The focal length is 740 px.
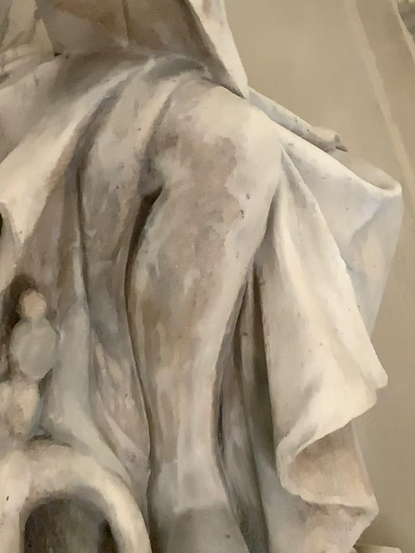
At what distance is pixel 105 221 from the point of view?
4.87ft

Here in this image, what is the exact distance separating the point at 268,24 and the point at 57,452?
2.88m

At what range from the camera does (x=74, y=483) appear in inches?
57.8

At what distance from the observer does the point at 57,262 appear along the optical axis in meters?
1.57

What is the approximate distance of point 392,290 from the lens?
3167mm

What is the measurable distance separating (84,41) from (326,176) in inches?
25.2

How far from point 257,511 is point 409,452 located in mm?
1476

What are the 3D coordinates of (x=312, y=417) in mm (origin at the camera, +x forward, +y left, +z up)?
(1372, -190, -254)

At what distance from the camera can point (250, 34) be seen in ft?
12.4

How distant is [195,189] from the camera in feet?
4.69

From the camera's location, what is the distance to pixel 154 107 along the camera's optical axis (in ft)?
4.77

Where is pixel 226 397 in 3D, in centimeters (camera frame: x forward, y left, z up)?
(170, -4, -27)

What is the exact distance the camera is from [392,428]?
303 centimetres

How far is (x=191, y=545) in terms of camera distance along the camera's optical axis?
5.13 feet

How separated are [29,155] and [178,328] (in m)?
0.45

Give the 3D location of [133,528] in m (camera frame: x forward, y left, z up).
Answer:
(1.45, 0.14, -0.48)

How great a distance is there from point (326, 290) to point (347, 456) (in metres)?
0.34
